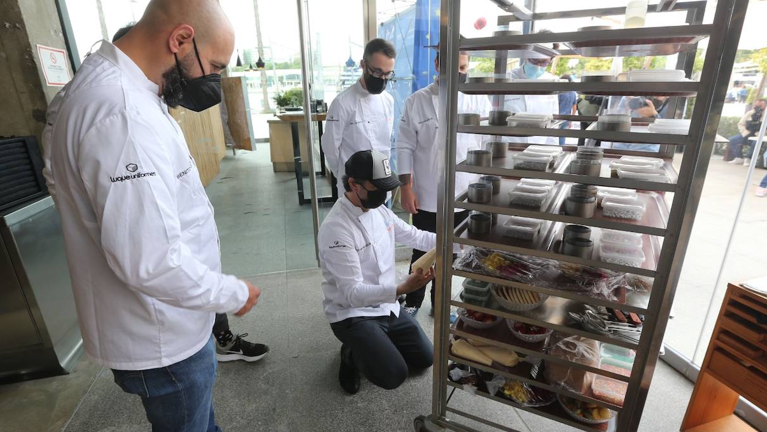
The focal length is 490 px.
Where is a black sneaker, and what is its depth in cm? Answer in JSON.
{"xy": [238, 348], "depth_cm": 208.0}
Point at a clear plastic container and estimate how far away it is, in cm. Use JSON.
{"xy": [645, 174], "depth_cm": 127.8}
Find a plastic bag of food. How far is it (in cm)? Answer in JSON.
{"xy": [575, 356], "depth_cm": 136.2}
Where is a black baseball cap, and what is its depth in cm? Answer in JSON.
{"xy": [372, 169], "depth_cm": 157.5}
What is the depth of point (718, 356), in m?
1.54
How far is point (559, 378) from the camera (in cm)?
138.7
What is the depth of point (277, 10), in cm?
248.6
